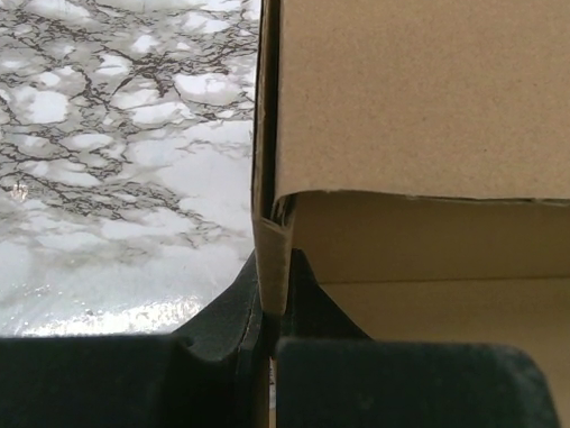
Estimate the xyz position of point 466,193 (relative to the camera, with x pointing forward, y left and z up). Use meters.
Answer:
(0.072, -0.030, 0.003)

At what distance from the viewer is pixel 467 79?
0.080m

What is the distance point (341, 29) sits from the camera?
0.084 meters

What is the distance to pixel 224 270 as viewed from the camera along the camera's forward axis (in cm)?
24.0

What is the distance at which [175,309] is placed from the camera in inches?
9.04

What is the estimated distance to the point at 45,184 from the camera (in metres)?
0.237

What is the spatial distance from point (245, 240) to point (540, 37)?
0.185 metres

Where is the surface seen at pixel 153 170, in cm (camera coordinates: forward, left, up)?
(24.9, 7.4, 2.5)

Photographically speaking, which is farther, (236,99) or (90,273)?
(236,99)

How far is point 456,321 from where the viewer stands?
0.239m

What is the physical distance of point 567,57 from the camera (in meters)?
0.082

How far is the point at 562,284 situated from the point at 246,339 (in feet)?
0.788

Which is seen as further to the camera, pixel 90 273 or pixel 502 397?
pixel 90 273

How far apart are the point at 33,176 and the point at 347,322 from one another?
21.5 centimetres

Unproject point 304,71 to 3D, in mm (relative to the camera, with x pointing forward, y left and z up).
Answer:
(80, -4, 26)

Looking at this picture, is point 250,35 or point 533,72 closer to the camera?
point 533,72

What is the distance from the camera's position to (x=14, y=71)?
252mm

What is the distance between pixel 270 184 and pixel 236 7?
0.254 m

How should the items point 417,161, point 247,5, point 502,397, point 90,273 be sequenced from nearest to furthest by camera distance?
point 502,397, point 417,161, point 90,273, point 247,5

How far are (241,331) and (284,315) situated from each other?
1.2 cm

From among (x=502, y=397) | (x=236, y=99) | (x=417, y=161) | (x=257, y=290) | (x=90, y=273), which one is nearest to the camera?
(x=502, y=397)

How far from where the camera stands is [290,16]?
0.085 m
